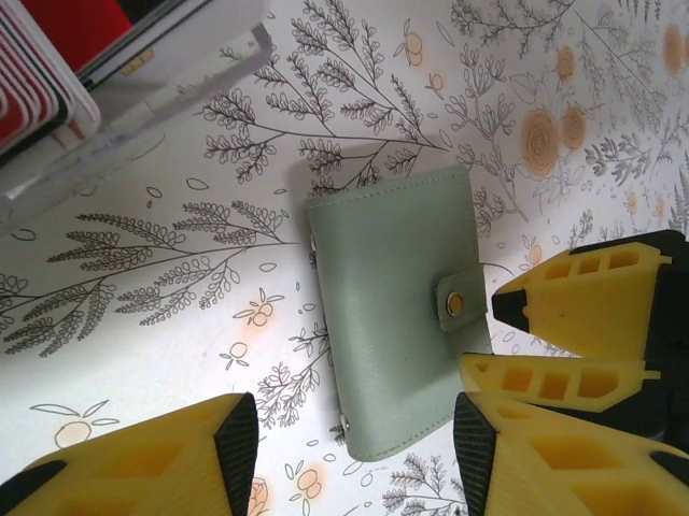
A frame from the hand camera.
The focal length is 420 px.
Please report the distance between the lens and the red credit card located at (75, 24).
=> 66 mm
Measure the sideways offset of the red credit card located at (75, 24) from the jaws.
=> 45 mm to the left
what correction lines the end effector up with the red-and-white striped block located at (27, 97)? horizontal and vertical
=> 47 mm to the left / 67 mm up
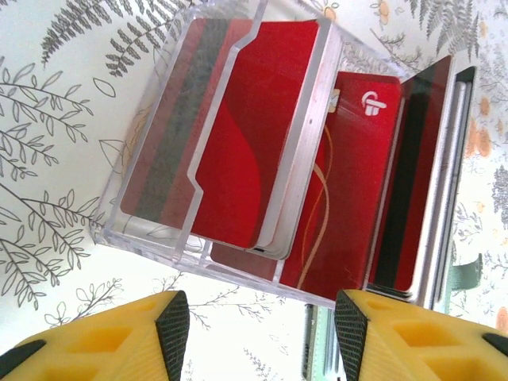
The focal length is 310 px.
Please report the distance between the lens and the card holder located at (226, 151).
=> 106 mm
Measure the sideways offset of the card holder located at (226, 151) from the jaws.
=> 12 mm to the left
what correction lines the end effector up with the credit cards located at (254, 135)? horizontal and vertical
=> 3 mm to the left / 43 mm up
